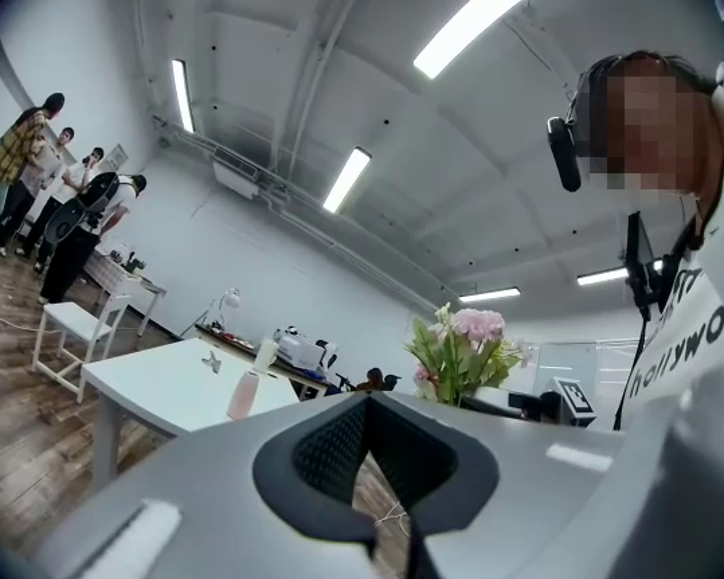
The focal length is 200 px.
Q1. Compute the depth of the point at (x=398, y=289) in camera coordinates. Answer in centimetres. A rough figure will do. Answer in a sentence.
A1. The range from the camera to the point at (x=398, y=289) is 434 centimetres.

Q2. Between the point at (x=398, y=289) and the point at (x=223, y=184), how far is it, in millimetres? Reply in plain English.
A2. Straight-line distance, the point at (x=223, y=184) to the point at (x=398, y=289): 4209 millimetres.

